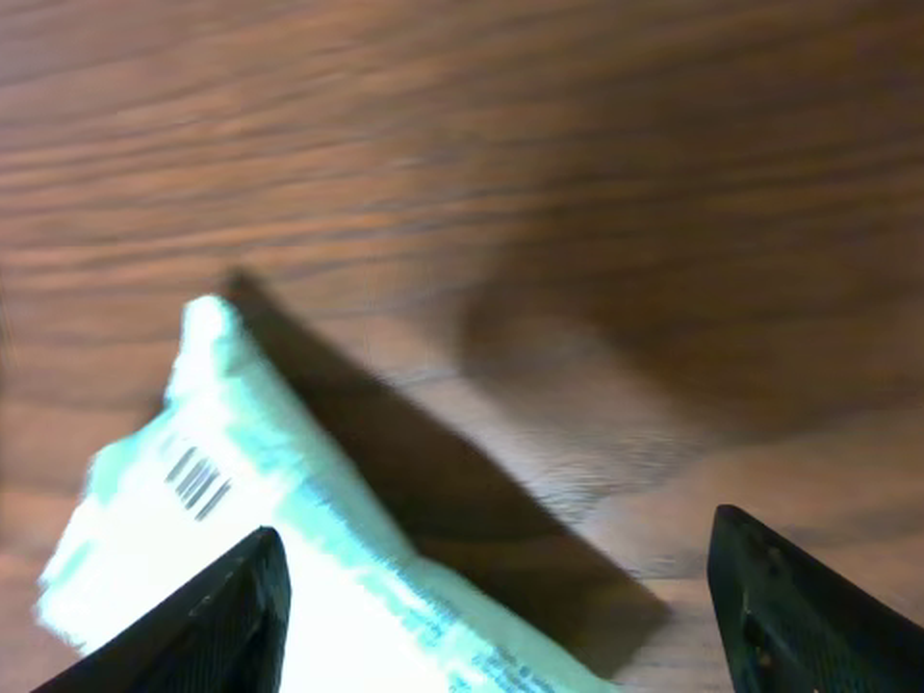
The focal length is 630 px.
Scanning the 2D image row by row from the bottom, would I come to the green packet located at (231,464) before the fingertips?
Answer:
Nope.
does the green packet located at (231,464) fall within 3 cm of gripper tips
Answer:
Nope.
